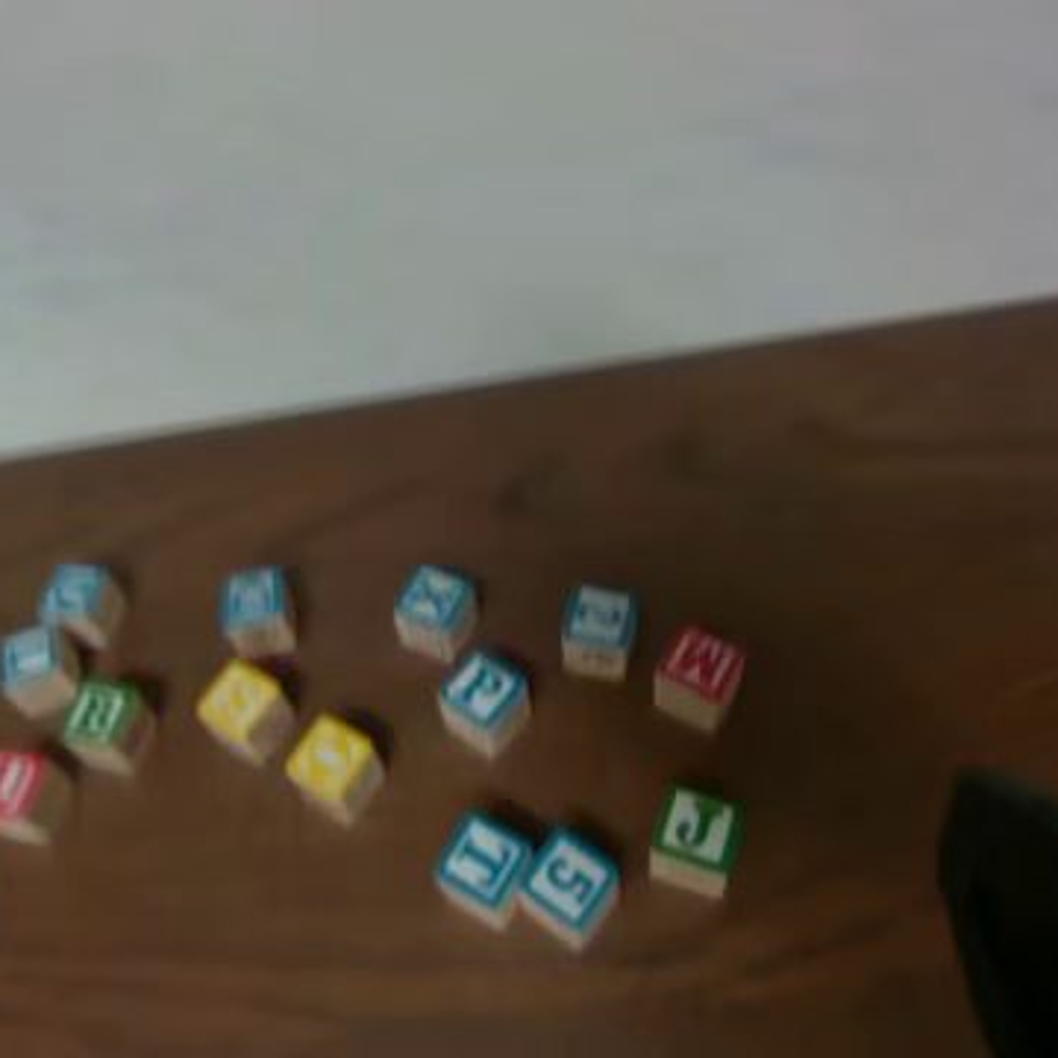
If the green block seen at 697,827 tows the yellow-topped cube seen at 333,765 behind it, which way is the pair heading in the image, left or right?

Right.

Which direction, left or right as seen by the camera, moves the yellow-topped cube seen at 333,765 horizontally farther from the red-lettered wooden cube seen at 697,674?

Left.

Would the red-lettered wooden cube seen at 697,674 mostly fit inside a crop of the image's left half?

No.

